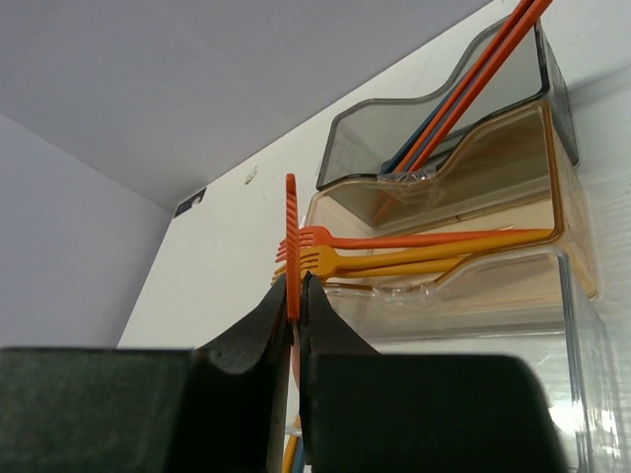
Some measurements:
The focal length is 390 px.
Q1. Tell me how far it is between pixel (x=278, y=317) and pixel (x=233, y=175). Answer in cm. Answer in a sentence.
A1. The segment joining pixel (x=278, y=317) and pixel (x=233, y=175) has a length of 56.0 centimeters.

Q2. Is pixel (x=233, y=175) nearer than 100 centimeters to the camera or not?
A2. yes

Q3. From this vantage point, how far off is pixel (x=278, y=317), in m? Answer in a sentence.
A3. Pixel (x=278, y=317) lies at roughly 0.099 meters from the camera.

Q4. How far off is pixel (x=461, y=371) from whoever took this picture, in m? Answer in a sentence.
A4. In camera coordinates, pixel (x=461, y=371) has a depth of 0.033 meters.

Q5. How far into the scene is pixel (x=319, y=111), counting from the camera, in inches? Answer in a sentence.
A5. The estimated depth of pixel (x=319, y=111) from the camera is 20.2 inches.

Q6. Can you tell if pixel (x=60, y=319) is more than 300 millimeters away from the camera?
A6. yes

